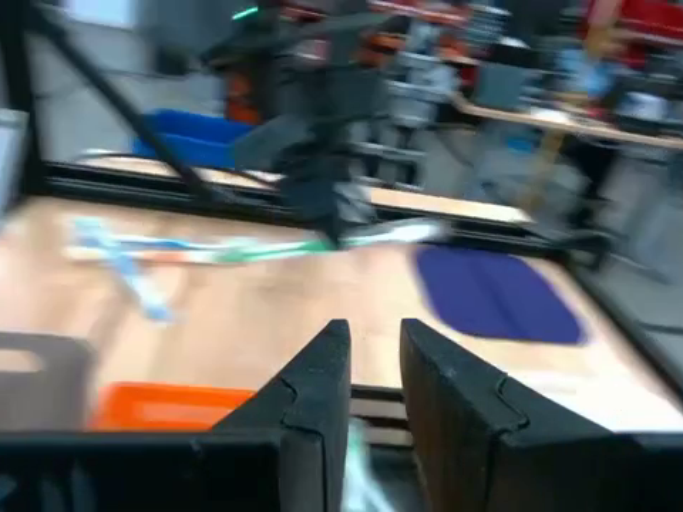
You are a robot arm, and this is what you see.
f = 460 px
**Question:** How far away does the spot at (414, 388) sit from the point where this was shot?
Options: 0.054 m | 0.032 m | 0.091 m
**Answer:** 0.091 m

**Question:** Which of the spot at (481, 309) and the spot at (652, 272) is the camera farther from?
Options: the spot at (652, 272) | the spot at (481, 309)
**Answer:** the spot at (652, 272)

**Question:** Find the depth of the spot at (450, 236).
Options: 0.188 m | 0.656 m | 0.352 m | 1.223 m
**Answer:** 0.656 m

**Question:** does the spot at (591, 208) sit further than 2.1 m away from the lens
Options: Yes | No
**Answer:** Yes

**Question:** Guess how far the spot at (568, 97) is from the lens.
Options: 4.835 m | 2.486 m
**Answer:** 2.486 m

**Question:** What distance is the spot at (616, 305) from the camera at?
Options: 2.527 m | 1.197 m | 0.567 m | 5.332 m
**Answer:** 0.567 m

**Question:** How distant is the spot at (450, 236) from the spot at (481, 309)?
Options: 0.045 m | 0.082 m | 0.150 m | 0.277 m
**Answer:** 0.150 m

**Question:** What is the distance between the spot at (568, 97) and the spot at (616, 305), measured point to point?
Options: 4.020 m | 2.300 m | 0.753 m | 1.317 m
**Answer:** 2.300 m

